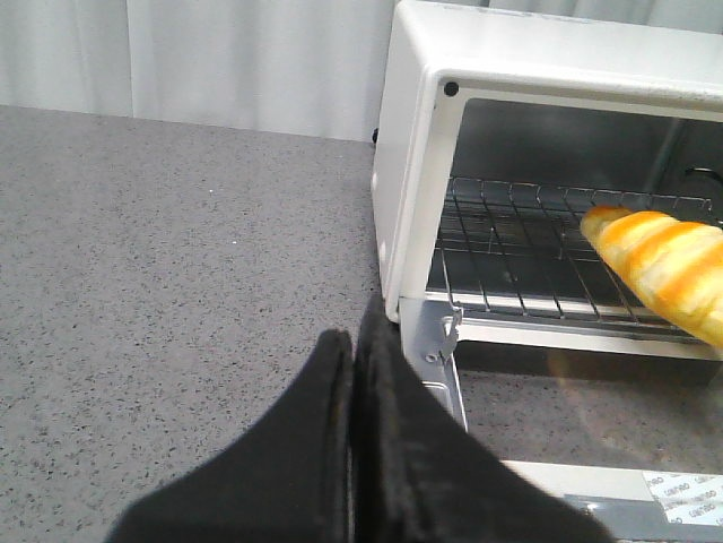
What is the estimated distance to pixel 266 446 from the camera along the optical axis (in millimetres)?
72

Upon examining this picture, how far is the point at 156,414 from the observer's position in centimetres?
33.0

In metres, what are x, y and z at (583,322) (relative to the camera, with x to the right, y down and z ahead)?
(0.152, 0.053, 0.384)

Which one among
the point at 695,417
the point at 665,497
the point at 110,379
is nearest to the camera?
the point at 665,497

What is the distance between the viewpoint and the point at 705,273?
1.053 ft

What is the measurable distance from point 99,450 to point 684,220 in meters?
0.512

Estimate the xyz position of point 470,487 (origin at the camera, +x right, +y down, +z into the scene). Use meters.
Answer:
(0.012, 0.027, 0.064)

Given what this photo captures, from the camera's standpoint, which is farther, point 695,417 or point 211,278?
point 211,278

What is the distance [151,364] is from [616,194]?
17.58 inches

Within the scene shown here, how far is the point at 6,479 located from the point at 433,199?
0.908ft

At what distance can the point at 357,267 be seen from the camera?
48.4 cm

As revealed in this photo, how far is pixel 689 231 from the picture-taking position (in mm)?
342

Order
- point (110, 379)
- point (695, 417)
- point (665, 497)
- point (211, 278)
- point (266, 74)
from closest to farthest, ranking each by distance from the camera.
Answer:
point (665, 497)
point (110, 379)
point (695, 417)
point (211, 278)
point (266, 74)

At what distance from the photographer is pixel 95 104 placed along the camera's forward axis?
0.703 metres

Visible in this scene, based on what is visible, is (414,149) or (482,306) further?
(482,306)

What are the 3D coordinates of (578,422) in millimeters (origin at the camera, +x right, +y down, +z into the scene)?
(139, 113, 359)

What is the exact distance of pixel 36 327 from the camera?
381 mm

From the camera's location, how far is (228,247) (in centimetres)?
48.9

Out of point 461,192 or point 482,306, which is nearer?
point 482,306

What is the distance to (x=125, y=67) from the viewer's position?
680mm

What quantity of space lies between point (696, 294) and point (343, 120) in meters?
0.496

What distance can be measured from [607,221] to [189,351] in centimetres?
29.7

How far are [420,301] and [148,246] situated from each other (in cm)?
24.6
